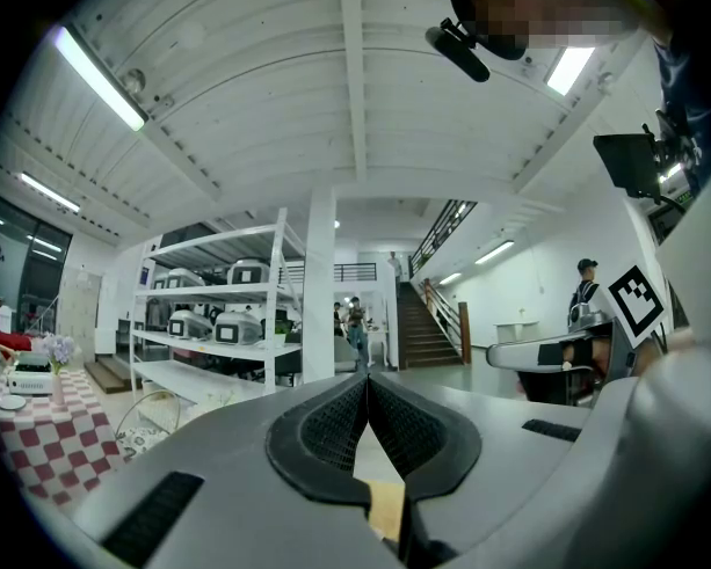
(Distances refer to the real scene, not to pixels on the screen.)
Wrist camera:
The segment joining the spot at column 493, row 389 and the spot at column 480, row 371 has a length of 87 cm.
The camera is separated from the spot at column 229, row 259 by 161 cm.
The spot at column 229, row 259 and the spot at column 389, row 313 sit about 294 cm from each other.
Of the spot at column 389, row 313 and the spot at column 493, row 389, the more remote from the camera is the spot at column 389, row 313.
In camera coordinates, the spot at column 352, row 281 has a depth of 749 cm.
